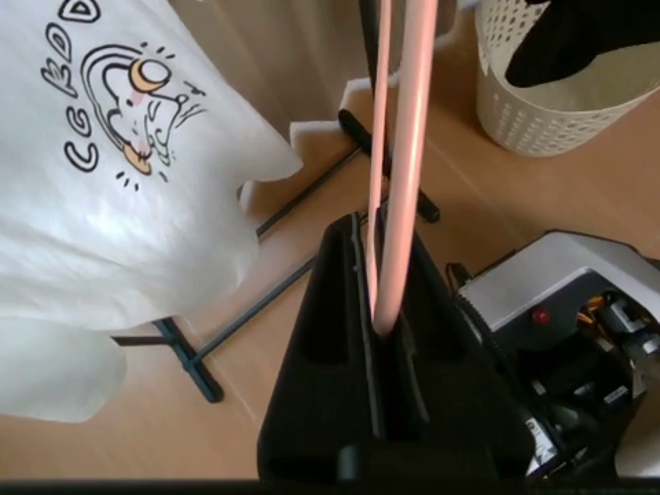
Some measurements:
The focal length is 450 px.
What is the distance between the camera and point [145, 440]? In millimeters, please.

1226

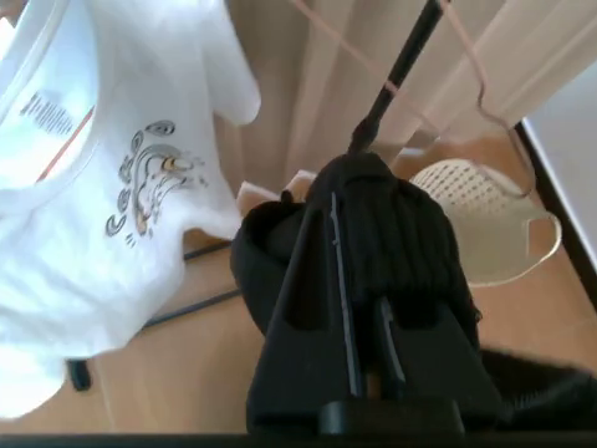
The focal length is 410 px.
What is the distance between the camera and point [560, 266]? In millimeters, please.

1433

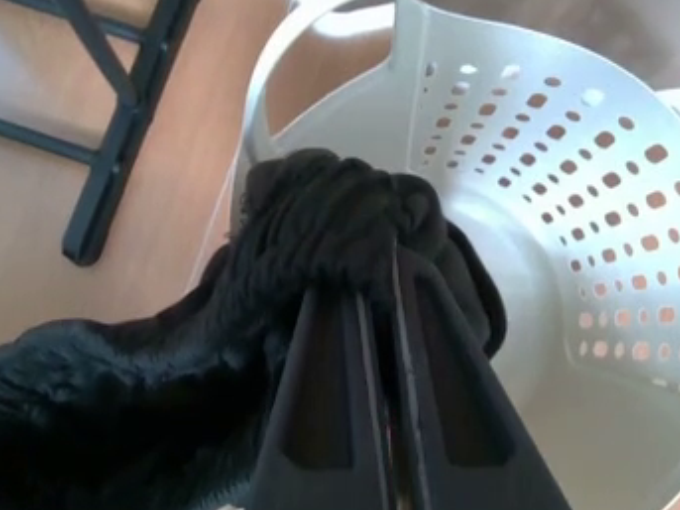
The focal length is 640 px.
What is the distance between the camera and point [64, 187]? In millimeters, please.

768

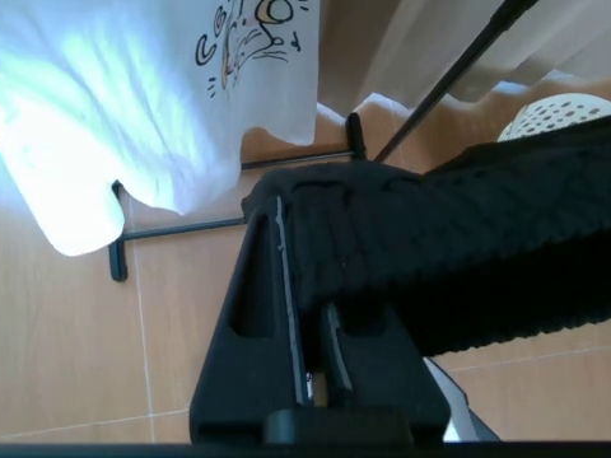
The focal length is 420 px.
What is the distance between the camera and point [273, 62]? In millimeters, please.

633

